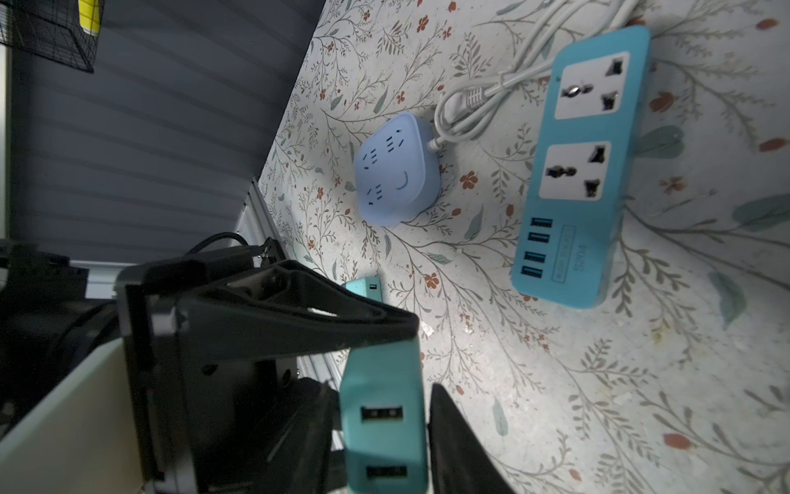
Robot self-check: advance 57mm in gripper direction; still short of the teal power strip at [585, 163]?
Yes.
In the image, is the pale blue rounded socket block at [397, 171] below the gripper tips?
No.
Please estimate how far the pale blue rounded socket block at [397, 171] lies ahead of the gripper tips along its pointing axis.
22.2cm.
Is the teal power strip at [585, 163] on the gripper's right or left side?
Right.
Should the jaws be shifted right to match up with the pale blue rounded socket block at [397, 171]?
Yes.
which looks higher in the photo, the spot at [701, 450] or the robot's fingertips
The robot's fingertips.
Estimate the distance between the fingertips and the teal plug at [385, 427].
1.4cm.
